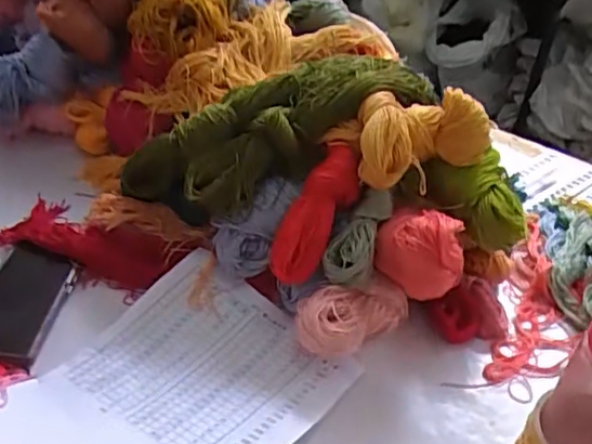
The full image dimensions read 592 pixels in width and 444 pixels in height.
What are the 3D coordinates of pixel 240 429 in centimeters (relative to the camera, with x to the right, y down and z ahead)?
(-4.3, 16.0, 48.9)

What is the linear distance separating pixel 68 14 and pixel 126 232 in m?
0.328

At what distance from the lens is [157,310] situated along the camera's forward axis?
597 millimetres

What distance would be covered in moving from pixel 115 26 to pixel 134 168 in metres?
0.236

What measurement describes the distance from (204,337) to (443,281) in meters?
0.221

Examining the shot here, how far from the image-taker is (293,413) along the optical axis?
19.99 inches

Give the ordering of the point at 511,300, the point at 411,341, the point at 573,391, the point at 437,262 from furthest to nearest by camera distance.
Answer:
1. the point at 511,300
2. the point at 411,341
3. the point at 437,262
4. the point at 573,391

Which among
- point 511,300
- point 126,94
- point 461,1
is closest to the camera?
point 511,300

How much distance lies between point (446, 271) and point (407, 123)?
0.136 m

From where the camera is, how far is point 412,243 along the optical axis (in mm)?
509

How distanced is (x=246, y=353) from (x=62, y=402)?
15.7 cm

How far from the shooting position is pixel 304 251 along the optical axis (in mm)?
583

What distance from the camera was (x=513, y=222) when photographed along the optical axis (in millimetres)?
567

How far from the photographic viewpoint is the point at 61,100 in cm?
82.8

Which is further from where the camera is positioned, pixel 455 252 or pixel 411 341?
pixel 411 341

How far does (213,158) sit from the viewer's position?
24.21 inches

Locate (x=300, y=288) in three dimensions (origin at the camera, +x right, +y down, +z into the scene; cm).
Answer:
(0.4, 6.1, 57.8)

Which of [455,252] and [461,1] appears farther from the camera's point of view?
[461,1]

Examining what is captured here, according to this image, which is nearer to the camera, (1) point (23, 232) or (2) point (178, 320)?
(2) point (178, 320)

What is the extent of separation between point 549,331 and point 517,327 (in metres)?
0.030

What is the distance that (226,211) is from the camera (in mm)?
600

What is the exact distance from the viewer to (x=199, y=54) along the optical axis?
2.422 feet

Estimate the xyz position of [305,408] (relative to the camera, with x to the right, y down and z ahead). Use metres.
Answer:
(0.008, 0.151, 0.510)
